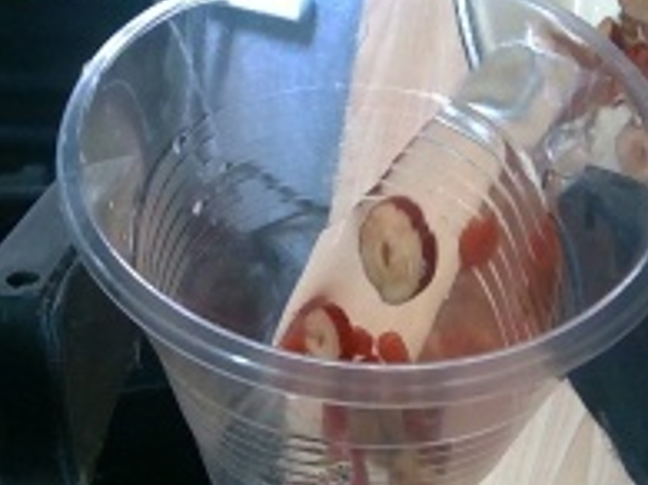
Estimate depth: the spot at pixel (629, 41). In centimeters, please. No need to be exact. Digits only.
17
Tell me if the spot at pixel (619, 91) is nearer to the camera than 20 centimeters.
yes
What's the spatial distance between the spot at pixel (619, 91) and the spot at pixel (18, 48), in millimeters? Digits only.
2014
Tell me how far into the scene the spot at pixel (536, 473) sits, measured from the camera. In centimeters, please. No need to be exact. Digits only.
33
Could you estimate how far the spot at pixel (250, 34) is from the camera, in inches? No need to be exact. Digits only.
4
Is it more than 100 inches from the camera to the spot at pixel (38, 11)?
no
